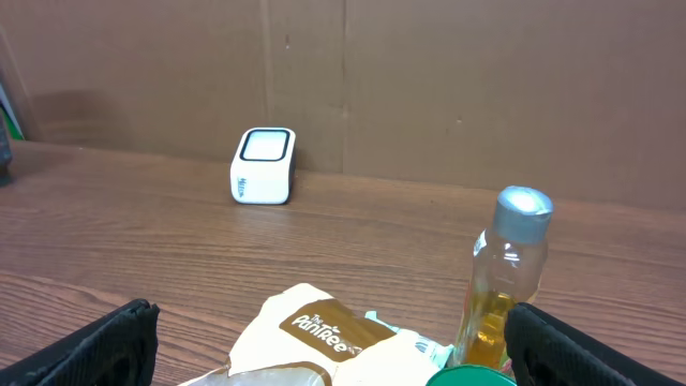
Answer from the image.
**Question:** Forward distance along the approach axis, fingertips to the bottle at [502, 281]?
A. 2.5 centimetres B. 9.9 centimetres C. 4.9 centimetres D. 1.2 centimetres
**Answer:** B

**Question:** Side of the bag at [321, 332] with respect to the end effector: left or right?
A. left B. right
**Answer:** A

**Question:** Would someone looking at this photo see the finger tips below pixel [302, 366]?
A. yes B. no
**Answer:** B

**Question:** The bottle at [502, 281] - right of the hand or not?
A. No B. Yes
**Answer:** B

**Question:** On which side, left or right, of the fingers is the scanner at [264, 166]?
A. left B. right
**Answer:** A

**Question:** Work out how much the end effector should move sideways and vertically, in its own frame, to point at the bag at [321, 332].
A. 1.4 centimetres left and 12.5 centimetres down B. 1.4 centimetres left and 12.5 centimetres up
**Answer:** A

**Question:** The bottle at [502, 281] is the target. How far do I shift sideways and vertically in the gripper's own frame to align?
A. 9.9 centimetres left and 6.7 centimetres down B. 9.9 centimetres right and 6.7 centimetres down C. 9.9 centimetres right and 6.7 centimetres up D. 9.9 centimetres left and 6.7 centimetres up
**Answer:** B

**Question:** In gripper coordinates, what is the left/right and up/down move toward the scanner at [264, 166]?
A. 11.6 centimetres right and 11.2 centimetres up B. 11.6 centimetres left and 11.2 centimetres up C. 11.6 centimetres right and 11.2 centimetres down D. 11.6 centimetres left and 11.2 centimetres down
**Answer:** D

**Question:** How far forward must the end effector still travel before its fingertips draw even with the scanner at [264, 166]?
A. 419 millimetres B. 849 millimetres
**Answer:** A

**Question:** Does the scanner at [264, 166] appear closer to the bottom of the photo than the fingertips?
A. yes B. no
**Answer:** B

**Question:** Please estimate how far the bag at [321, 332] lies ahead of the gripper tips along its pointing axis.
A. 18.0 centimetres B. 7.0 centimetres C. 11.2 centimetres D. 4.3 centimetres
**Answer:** C

